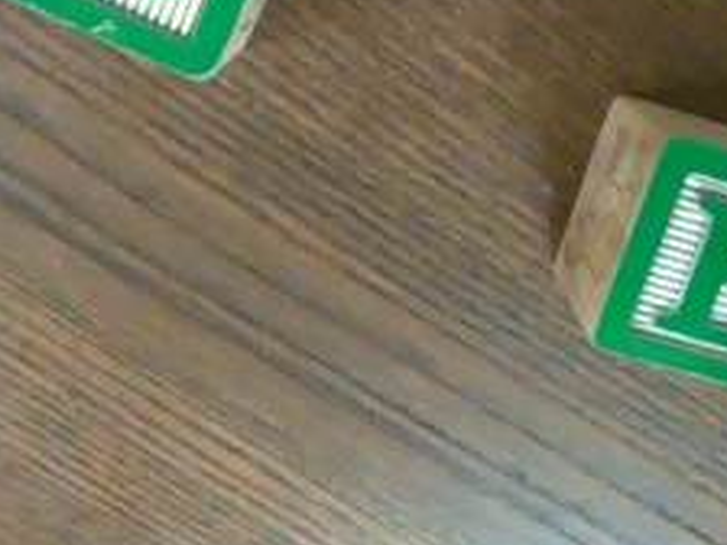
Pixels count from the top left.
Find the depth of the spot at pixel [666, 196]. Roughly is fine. 13 centimeters
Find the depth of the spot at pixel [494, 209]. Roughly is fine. 16 centimeters
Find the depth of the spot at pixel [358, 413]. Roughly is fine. 17 centimeters
